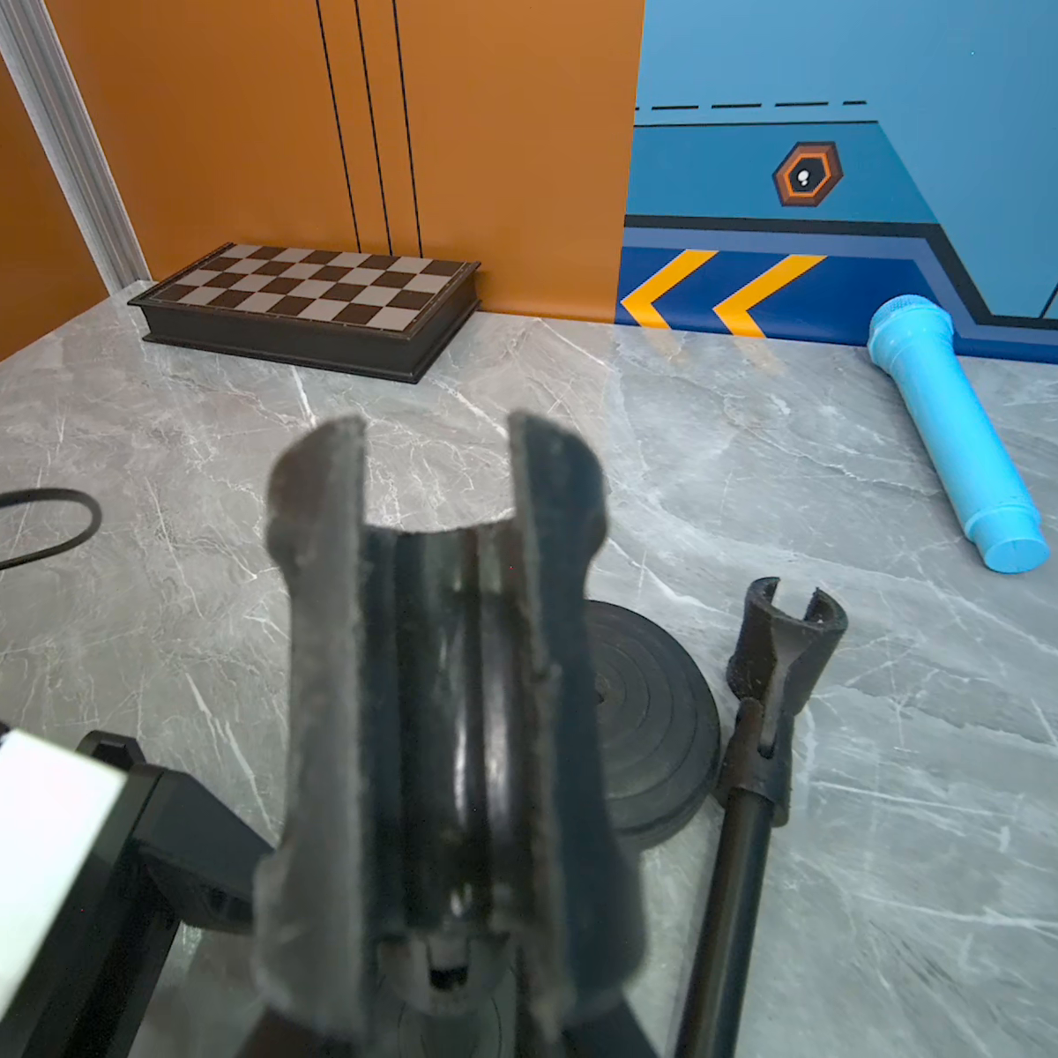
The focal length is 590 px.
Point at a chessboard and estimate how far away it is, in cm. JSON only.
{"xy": [364, 314], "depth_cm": 51.8}
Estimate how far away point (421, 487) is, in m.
0.41
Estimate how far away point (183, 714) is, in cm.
29.7
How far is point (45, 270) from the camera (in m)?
0.68
